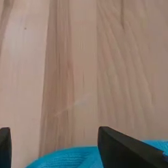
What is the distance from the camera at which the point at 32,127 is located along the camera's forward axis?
190 millimetres

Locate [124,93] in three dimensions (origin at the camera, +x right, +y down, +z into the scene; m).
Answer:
(0.036, 0.010, 0.221)

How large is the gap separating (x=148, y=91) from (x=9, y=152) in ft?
0.530

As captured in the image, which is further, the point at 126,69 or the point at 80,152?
the point at 126,69

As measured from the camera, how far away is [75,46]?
23.2cm

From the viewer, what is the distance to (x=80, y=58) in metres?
0.228

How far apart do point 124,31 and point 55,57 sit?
7.9 centimetres

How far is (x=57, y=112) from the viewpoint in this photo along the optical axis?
20.0 cm

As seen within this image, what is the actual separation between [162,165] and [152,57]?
18.4cm

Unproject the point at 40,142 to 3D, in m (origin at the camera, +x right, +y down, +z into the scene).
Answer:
(-0.037, 0.051, 0.186)

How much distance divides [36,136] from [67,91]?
5.2 cm

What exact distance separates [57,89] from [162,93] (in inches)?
3.87

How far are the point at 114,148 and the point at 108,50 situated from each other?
15.8 centimetres

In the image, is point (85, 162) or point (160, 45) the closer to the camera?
point (85, 162)

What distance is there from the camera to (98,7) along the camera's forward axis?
0.841ft

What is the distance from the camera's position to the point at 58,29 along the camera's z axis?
0.776ft

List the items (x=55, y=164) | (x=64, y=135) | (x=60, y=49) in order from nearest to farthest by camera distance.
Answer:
(x=55, y=164) → (x=64, y=135) → (x=60, y=49)

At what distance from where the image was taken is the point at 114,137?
0.304 feet

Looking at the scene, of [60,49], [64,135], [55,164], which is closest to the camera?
[55,164]

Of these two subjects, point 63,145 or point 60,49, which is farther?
point 60,49

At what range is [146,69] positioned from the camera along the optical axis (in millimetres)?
236

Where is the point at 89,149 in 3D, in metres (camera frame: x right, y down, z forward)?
(0.004, 0.054, 0.183)

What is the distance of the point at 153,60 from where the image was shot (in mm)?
241
